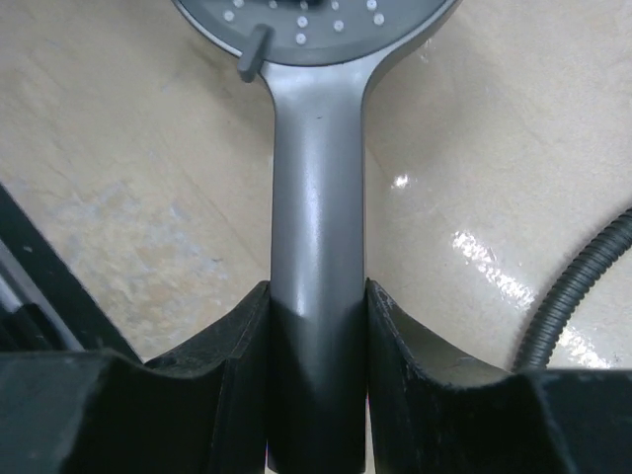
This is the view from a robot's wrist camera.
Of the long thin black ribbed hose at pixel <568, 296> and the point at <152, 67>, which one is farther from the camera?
point at <152, 67>
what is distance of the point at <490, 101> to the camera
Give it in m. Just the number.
0.203
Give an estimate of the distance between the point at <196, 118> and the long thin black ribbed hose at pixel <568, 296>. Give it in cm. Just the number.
22.7
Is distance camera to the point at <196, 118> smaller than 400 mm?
Yes.
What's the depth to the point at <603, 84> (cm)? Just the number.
19.2
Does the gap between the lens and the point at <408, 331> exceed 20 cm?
No.
